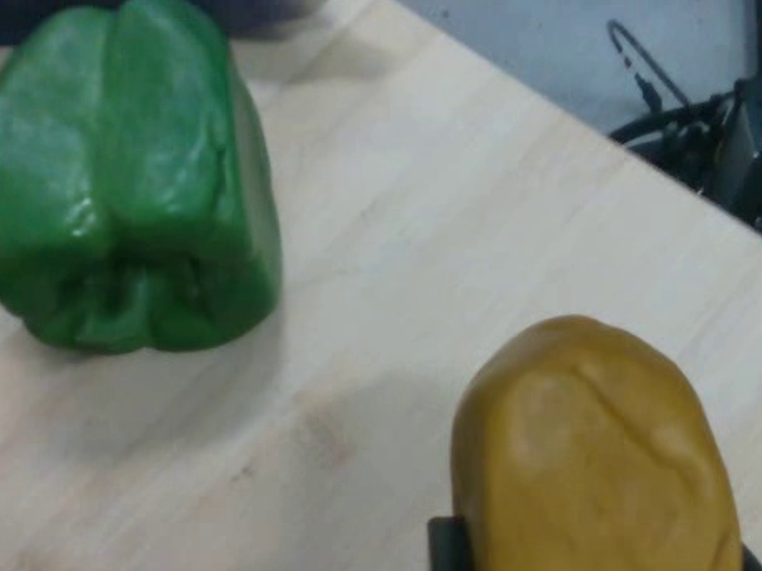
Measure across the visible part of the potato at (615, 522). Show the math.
Physical size ≈ 4.1 cm
Edges: (471, 560), (731, 493)
Apparent size = √((731 − 471)² + (560 − 493)²) = 268 px
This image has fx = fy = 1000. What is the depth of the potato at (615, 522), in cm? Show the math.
Depth = focal length × physical size / apparent size = 1000 × 4.1 / 268 = 15.3 cm
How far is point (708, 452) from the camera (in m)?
0.157
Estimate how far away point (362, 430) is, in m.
0.264
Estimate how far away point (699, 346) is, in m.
0.272
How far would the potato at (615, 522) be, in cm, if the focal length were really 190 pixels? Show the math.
Depth = focal length × physical size / apparent size = 190 × 4.1 / 268 = 2.9 cm
